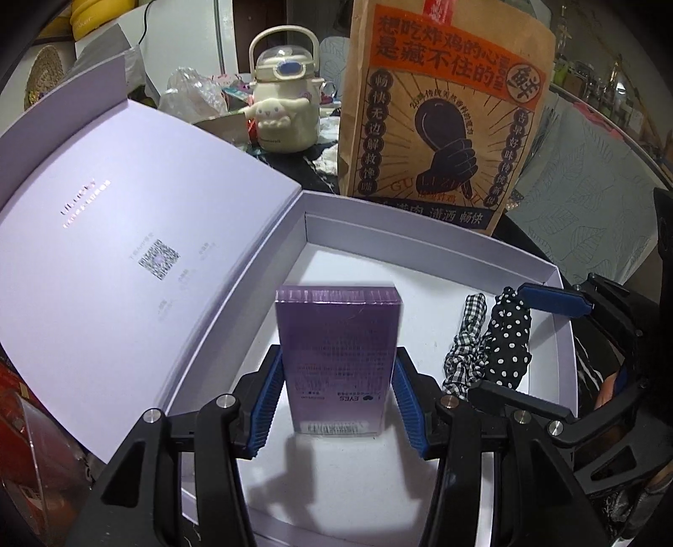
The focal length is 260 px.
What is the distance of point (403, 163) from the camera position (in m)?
0.17

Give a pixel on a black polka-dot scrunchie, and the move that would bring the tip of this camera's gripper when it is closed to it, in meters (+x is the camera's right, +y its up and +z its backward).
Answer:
(509, 336), offset (0.108, 0.002, -0.002)

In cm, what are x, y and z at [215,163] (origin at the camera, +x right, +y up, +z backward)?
(-8.8, 8.9, -15.9)

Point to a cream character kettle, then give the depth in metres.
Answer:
(286, 109), 0.264 metres

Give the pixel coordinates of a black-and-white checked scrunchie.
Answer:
(462, 345)

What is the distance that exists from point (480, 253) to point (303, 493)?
0.688 feet

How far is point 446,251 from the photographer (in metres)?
0.19

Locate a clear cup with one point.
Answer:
(25, 463)

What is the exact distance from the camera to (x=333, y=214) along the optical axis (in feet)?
0.65

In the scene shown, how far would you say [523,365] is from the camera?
0.12 metres

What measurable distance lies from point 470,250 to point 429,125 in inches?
3.93

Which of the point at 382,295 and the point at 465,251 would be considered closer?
the point at 382,295

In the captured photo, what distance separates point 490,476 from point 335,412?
4.92 inches

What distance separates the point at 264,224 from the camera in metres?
0.16

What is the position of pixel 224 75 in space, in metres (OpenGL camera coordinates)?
(-0.320, 0.601, -0.507)

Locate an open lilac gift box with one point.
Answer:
(420,235)

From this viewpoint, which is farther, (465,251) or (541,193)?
(541,193)

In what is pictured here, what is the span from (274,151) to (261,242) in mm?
249

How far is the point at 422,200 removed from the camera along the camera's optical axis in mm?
197

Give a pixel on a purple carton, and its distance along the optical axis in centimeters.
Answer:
(336,357), 10.8 centimeters

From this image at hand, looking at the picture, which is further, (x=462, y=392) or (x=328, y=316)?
(x=462, y=392)

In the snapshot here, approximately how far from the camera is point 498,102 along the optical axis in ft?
0.40

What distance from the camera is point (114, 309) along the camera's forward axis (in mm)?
96
